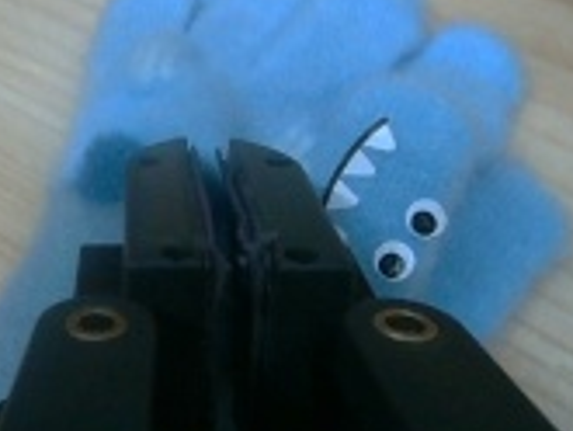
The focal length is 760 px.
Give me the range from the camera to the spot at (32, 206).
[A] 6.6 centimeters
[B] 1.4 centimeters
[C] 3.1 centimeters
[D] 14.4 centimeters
D
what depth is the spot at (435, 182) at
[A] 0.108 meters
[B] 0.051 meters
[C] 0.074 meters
A
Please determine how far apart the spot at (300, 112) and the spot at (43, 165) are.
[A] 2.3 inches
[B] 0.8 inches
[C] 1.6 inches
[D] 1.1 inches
A
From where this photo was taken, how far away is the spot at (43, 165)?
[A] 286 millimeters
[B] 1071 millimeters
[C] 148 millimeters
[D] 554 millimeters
C
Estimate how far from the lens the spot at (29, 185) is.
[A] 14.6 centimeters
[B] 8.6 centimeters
A
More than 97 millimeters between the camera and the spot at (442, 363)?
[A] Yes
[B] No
B
